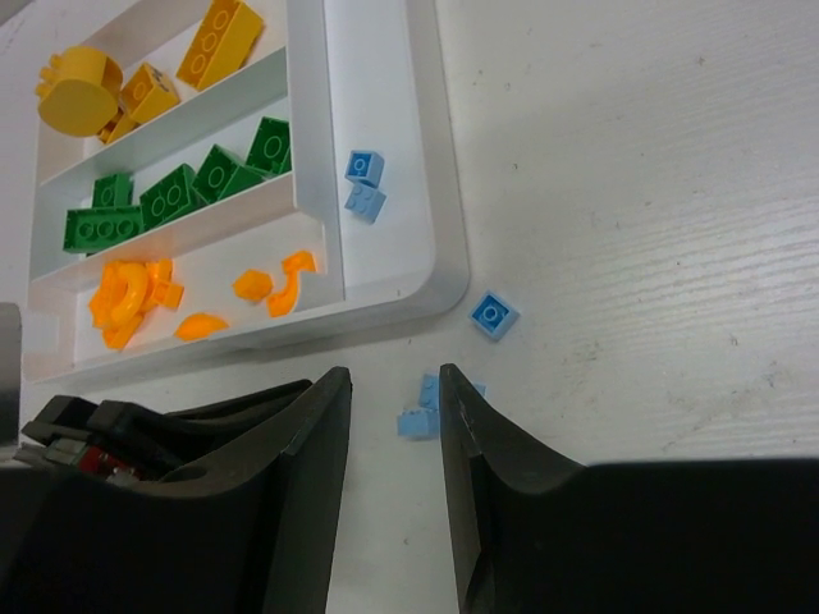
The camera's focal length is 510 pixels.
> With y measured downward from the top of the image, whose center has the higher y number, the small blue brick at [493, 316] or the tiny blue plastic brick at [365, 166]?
The small blue brick
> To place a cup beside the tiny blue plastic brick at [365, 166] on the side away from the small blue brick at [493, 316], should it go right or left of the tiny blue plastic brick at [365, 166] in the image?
Left
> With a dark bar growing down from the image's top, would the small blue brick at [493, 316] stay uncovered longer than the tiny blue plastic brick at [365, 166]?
Yes
